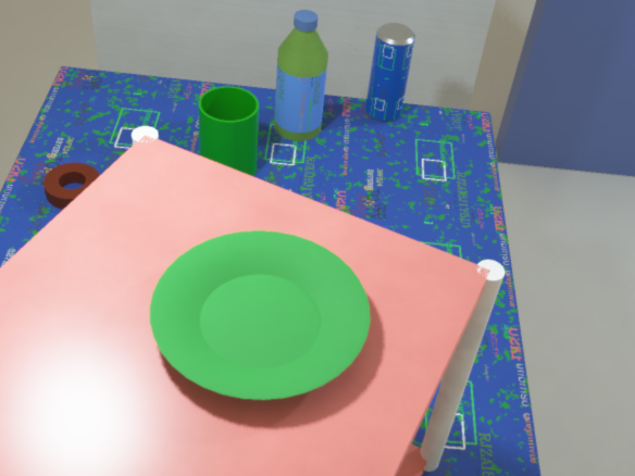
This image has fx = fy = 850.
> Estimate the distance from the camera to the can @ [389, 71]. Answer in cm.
About 115.8 cm.
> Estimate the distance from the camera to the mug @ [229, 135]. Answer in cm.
About 104.2 cm.
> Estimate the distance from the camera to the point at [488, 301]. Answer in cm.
About 65.1 cm.
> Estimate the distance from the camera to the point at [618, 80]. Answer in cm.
About 230.2 cm.
